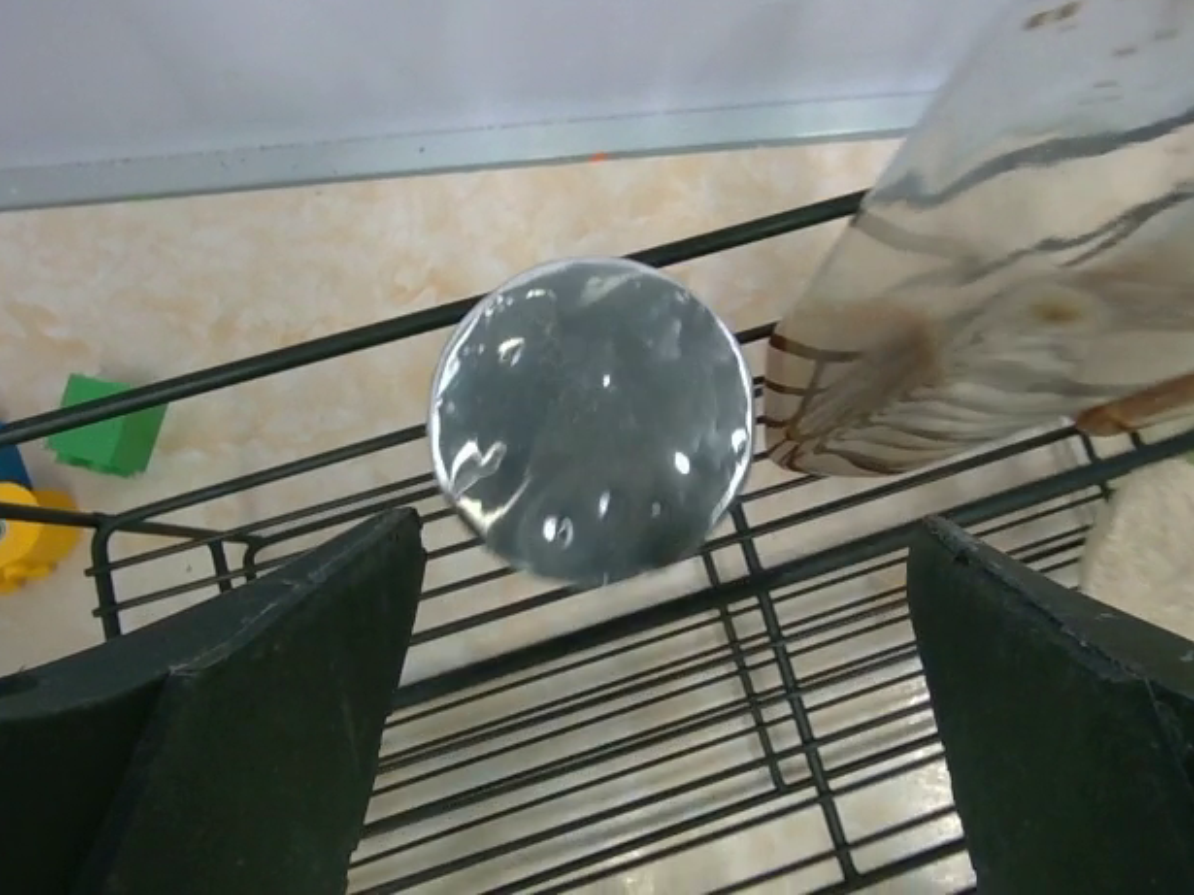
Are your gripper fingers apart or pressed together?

Apart

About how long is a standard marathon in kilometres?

About 42 kilometres

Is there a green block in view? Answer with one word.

Yes

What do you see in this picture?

Two dark gripper fingers are near a round, shiny silver object and a larger reflective object above a black wire rack, with some colorful toy-like pieces at the left.

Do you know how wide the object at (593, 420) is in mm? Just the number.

55

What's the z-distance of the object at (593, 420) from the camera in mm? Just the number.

143

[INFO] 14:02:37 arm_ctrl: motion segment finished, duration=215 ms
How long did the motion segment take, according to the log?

215 ms

